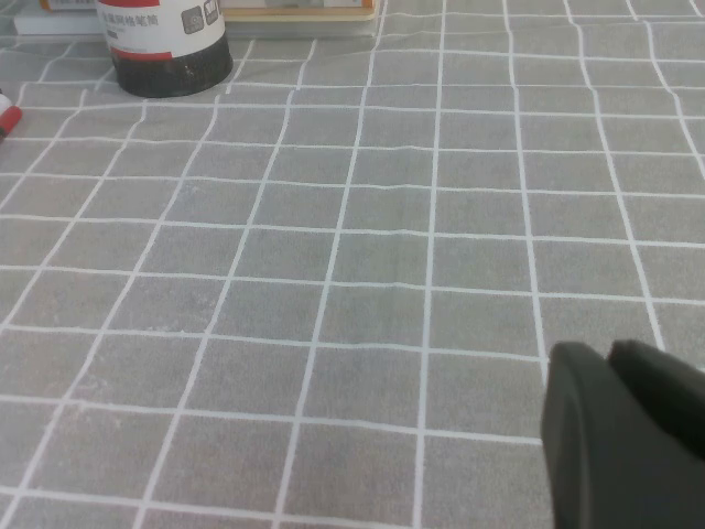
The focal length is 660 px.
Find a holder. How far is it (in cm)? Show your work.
Pixel: (163, 45)
Opposite edges: (108, 49), (228, 49)
Span in the image = 228 - 108 = 120 px
Actual span ≈ 8.1 cm
Distance from the camera = focal length × actual span / span in the image = 660 × 8.1 / 120 = 44.5 cm
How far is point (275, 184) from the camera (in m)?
0.383
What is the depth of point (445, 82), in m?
0.460
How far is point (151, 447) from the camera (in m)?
0.259
